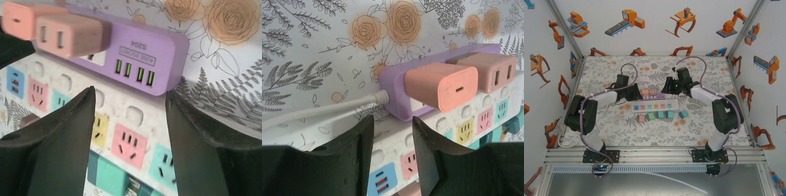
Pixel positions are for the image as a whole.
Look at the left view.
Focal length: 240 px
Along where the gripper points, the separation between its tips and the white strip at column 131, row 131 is 0.8 centimeters.
